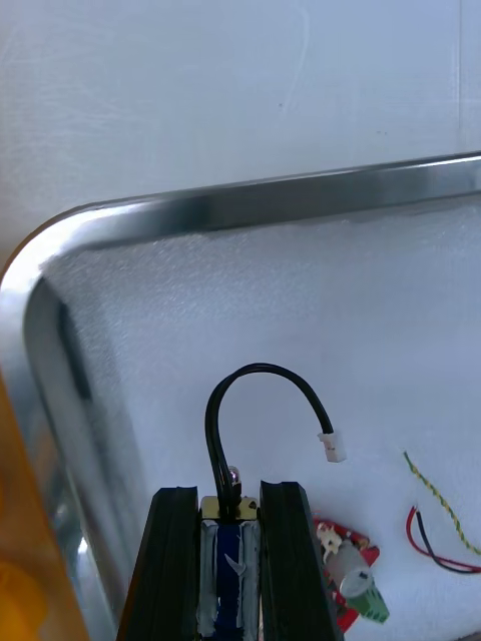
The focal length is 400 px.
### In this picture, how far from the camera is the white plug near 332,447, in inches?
Its depth is about 6.6 in.

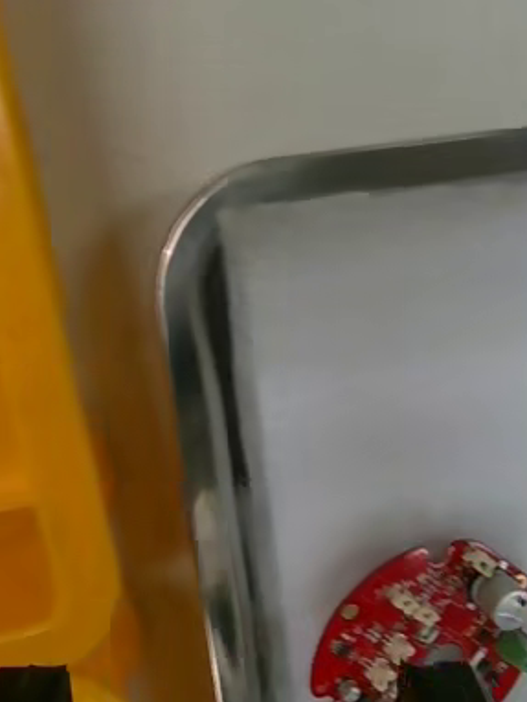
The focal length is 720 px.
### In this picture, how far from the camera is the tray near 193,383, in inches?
Its depth is about 8.5 in.

